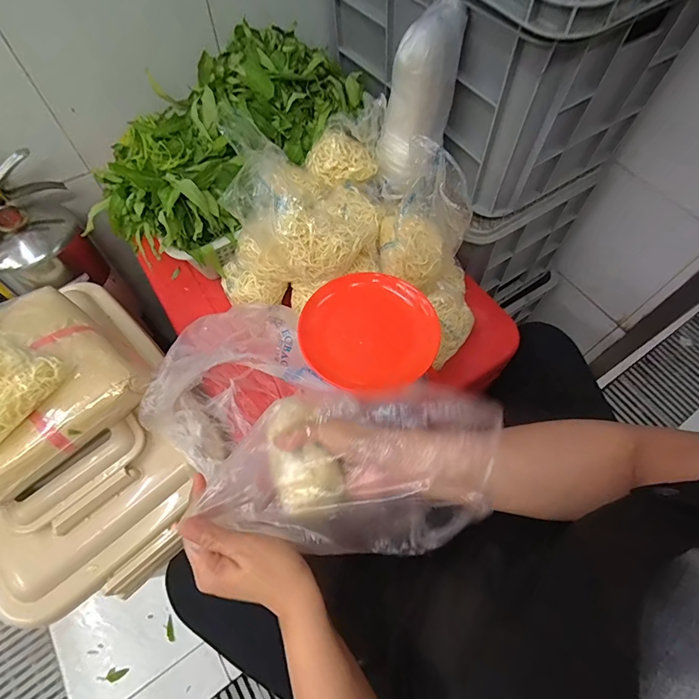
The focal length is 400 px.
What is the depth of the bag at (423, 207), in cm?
53.2
